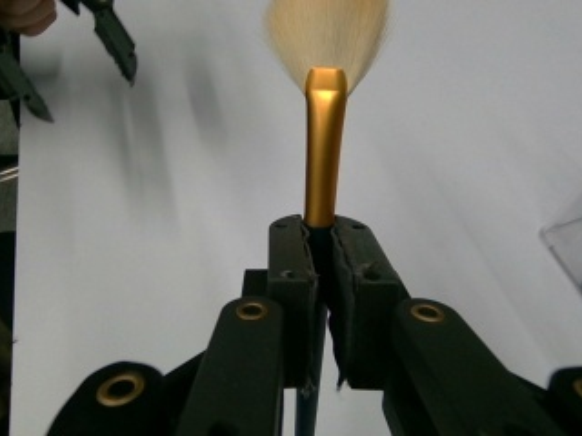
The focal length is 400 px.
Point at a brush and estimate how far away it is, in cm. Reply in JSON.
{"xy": [326, 31], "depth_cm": 8.5}
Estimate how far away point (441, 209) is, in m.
0.24
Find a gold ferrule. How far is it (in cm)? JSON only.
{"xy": [326, 80], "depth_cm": 8.4}
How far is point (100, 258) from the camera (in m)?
0.27
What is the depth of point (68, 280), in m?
0.26
